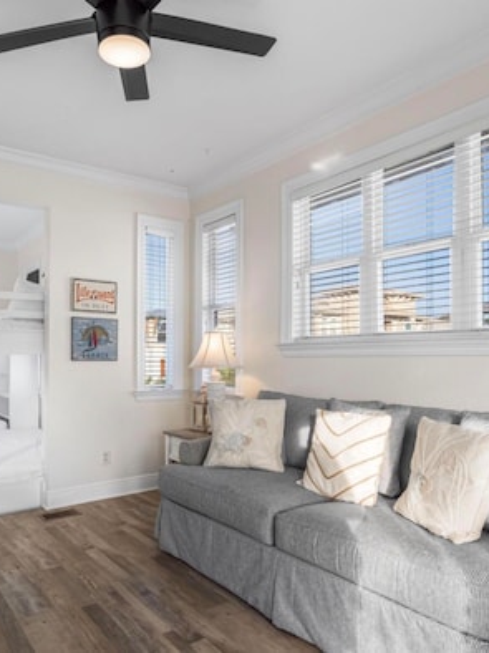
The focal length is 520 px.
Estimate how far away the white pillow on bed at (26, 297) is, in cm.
430.1
